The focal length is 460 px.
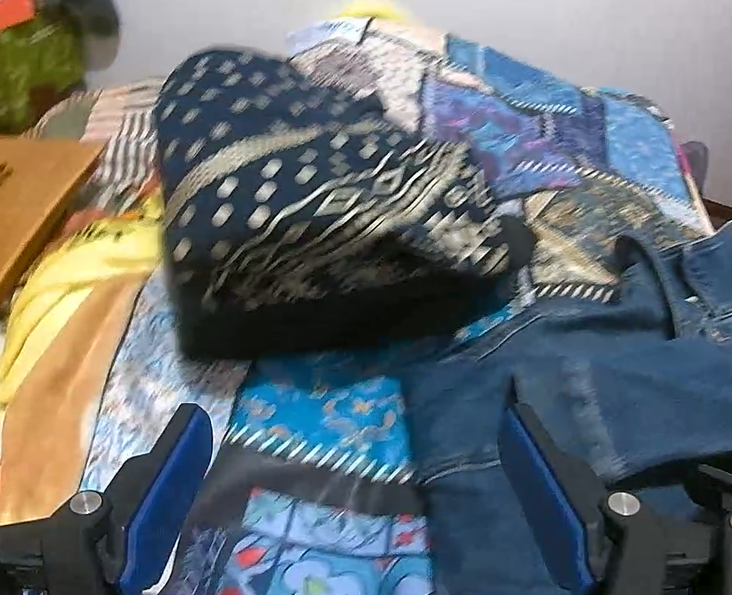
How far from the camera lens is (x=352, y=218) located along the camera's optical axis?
228mm

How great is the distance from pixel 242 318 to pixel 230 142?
0.117m

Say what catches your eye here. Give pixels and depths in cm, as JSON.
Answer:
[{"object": "patchwork bedspread", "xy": [295, 593], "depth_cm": 21.9}]

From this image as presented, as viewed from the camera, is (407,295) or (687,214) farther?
(687,214)

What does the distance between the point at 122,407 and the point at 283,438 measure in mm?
110

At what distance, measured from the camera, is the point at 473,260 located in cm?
27.3

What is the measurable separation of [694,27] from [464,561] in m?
1.851

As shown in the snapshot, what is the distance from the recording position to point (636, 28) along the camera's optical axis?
1.174 meters

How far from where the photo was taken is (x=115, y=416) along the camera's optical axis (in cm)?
25.8

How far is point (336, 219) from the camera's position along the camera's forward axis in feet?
0.740

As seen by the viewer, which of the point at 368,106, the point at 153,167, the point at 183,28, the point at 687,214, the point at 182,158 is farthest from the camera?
the point at 183,28

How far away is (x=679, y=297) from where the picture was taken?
12.29 inches

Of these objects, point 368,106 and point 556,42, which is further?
point 556,42

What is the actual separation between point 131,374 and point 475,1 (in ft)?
4.672

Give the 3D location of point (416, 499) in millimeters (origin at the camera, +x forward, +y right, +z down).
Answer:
(270, 33, 129)

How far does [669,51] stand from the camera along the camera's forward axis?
1213mm

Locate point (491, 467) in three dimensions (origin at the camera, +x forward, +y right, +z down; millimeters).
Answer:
(246, 74, 99)

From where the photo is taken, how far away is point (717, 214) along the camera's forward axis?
5.584 feet
